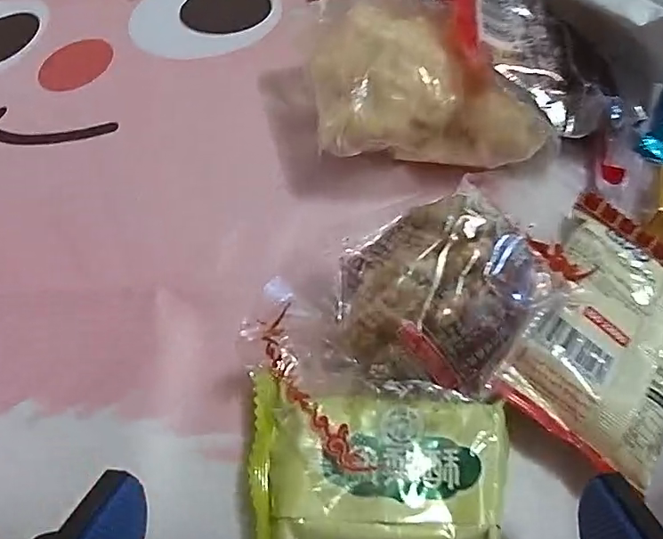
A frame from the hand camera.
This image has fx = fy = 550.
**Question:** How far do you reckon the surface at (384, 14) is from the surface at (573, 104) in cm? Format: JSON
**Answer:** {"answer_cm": 7}

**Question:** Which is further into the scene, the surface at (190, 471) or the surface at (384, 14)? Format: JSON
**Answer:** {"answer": "surface at (384, 14)"}

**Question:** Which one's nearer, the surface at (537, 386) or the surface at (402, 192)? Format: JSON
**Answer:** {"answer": "surface at (537, 386)"}

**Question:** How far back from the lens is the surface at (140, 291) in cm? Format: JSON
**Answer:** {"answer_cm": 16}

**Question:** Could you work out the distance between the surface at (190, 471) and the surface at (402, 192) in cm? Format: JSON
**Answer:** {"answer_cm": 11}

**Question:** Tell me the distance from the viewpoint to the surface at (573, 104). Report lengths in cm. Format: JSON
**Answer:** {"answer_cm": 17}

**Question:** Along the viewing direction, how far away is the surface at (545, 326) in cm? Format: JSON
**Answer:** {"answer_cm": 15}

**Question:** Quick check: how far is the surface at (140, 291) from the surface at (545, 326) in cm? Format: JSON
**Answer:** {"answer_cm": 12}

